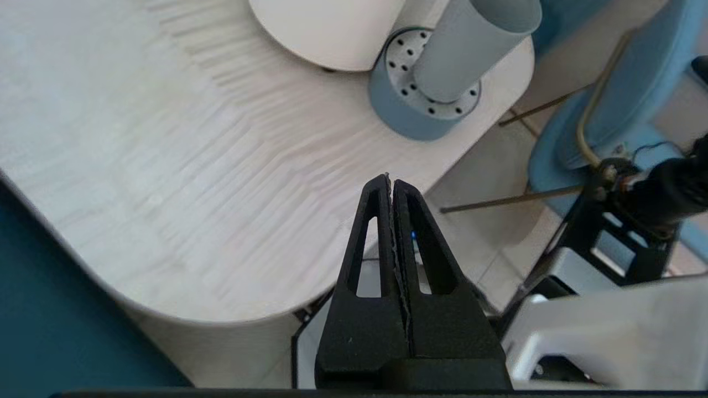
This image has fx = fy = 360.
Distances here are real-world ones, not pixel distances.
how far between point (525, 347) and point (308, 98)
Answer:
386 mm
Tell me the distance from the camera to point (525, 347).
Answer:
422 mm
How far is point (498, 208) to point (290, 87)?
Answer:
1143 mm
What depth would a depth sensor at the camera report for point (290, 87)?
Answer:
412 mm
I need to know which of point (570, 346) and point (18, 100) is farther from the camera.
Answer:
point (570, 346)
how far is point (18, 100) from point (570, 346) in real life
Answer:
593 mm
